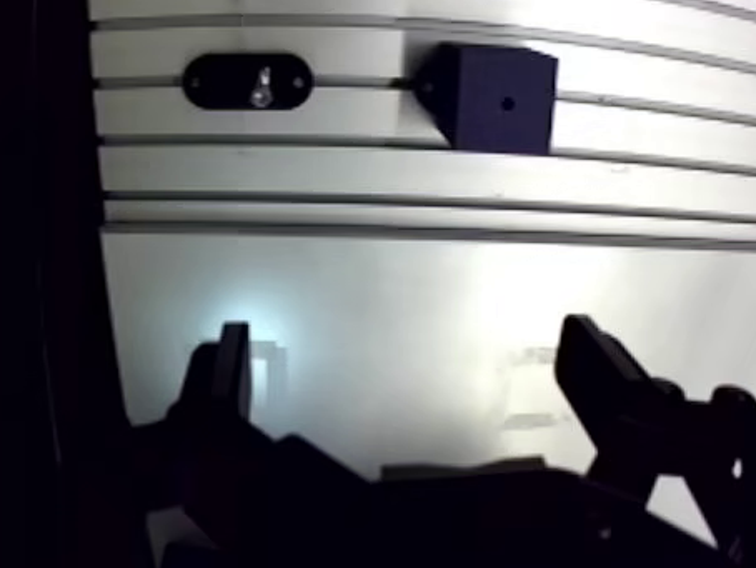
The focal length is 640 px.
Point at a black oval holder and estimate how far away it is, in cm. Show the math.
Location: (215, 82)
Opposite edges: (182, 80), (313, 80)
Span in the image = 313 - 182 = 131 px
Real span: about 10.5 cm
Depth = focal length * real span / span in the image = 640 * 10.5 / 131 = 51.3 cm
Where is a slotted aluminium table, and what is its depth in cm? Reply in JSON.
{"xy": [425, 292], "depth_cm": 56.1}
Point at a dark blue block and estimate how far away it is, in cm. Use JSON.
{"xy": [493, 97], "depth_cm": 43.1}
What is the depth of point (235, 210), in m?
0.551
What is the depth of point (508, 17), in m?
0.471
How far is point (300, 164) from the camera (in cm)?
53.0
